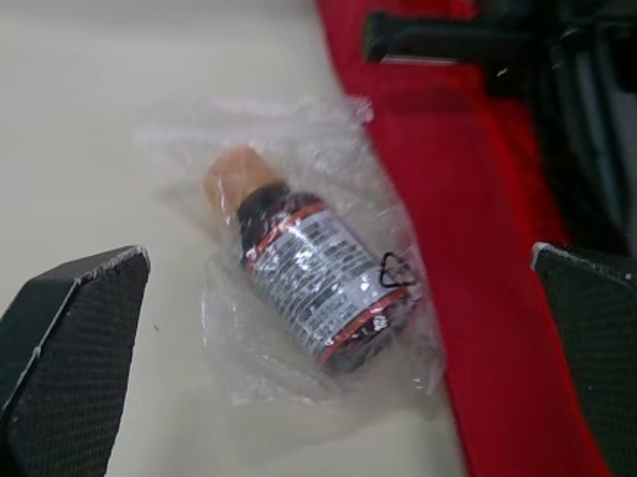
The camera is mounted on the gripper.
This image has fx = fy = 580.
How far into the scene is the surface at 435,174, counting from the camera? A rough figure will do.

174 millimetres

How far into the scene is the surface at 606,436, counting from the camera? A rough figure will do.

82 millimetres

How far into the scene is the surface at 593,255, counting from the camera? A rough figure will do.

92 millimetres

How far into the scene is the surface at 286,226, counting from the camera? A rough figure will do.

149 millimetres

How far into the scene is the surface at 281,389, counting from the camera? A rough figure will do.

139 millimetres

